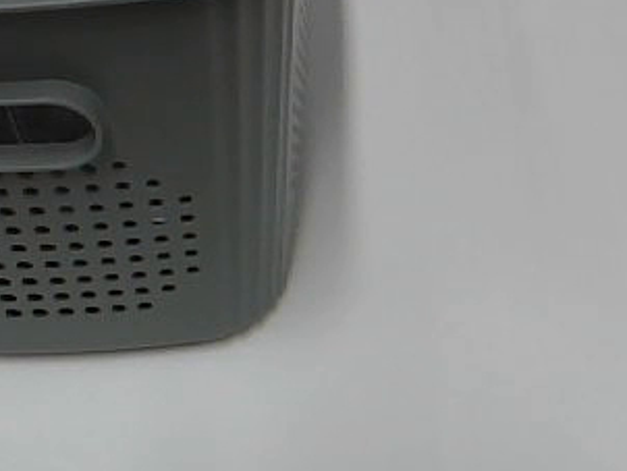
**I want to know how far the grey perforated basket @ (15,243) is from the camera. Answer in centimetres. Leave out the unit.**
36.6

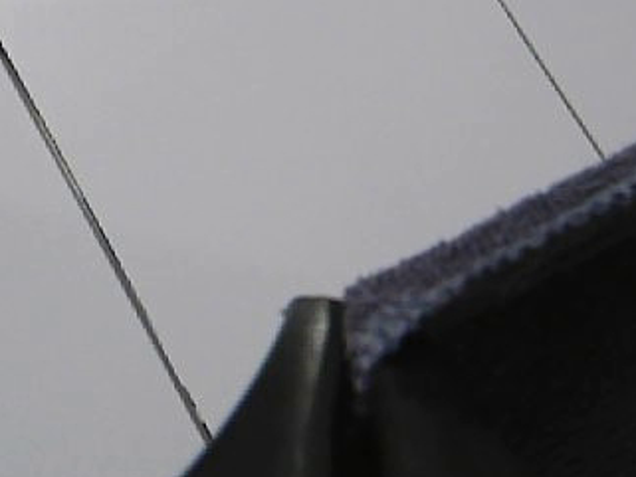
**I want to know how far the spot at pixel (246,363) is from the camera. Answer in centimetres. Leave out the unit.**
80.3

